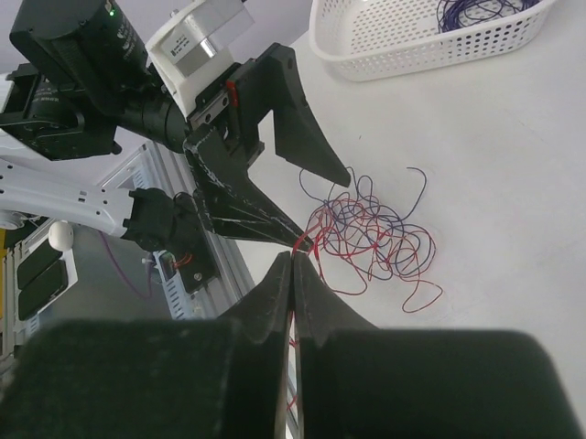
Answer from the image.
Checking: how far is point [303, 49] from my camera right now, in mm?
approximately 706 mm
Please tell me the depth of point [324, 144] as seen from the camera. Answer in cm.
approximately 30.0 cm
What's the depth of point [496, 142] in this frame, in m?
approximately 0.481 m
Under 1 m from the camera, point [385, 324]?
yes
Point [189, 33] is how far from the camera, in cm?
approximately 19.4 cm
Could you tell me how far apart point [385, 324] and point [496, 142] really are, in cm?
approximately 28.9 cm
